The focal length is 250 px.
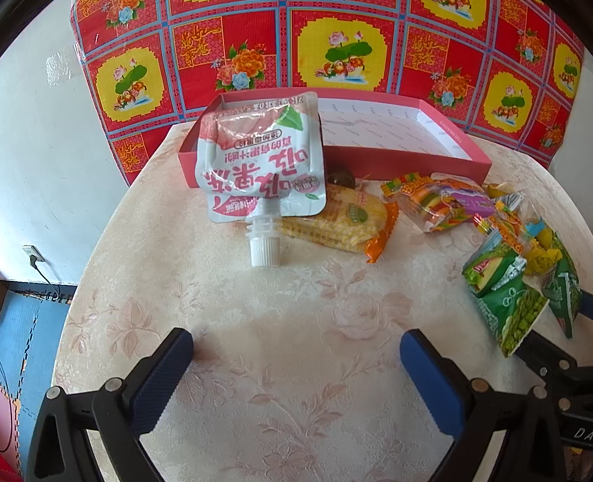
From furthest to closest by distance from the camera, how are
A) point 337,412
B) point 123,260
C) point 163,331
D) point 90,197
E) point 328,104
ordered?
point 90,197 → point 328,104 → point 123,260 → point 163,331 → point 337,412

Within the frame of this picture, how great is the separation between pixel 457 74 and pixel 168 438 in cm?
47.1

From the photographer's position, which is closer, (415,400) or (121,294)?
(415,400)

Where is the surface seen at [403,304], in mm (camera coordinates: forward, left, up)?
(121, -57, -33)

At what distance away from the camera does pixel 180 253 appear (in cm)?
14.2

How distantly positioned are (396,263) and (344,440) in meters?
0.10

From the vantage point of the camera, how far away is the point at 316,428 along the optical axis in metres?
0.08

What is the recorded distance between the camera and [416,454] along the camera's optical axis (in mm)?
69

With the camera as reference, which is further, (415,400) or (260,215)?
(260,215)

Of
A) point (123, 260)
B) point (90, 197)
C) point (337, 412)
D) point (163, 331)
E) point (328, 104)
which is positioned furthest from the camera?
point (90, 197)

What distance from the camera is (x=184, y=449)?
71 mm

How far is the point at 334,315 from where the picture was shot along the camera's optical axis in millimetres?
118

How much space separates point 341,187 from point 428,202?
0.197 ft

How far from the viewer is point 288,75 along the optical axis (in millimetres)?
269

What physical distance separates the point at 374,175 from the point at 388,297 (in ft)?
0.34

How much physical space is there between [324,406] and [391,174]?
0.560 feet

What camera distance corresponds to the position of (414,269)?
135 millimetres

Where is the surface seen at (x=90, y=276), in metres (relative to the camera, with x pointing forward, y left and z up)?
(0.126, 0.140, -0.021)

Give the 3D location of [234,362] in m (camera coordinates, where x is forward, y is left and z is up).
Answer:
(0.101, 0.028, -0.054)

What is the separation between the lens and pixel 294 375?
0.10 m

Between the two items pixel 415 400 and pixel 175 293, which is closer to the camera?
pixel 415 400

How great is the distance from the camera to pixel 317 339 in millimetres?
109

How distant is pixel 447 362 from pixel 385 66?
0.34m
